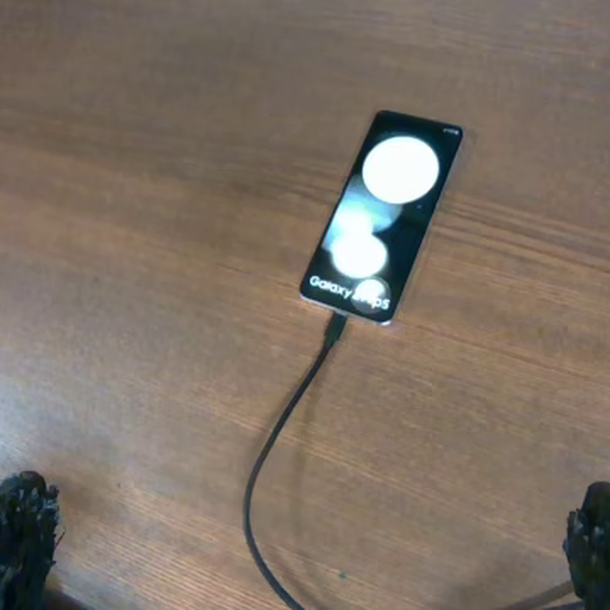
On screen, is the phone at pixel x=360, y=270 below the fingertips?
no

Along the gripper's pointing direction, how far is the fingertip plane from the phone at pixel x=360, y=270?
about 299 millimetres

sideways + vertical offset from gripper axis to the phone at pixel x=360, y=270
right: 28 millimetres; down: 72 millimetres

